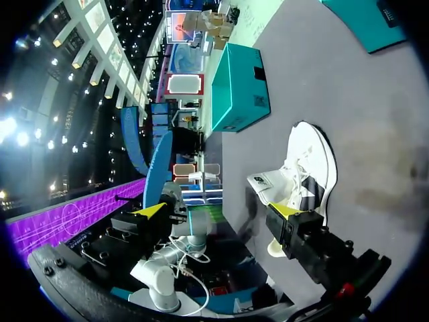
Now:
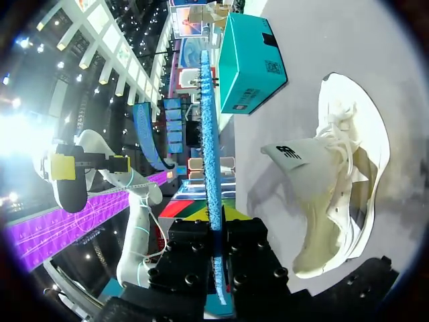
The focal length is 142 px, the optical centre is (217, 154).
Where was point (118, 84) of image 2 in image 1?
[108, 87]
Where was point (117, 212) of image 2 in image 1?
[103, 217]
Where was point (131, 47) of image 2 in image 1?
[124, 49]
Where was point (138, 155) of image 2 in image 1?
[124, 159]
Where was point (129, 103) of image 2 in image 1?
[118, 106]
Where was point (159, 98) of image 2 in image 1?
[146, 102]
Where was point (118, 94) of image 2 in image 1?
[108, 97]
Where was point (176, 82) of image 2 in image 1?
[165, 87]
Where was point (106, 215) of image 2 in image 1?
[93, 219]
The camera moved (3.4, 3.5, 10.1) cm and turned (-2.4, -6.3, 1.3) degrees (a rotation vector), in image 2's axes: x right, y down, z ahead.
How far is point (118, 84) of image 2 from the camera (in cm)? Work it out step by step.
Match in image 1: (108, 87)
Lens distortion: too large to triangulate
Depth ≈ 514.8 cm
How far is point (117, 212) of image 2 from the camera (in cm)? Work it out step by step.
Match in image 1: (103, 217)
Lens distortion: too large to triangulate
Depth ≈ 565.5 cm
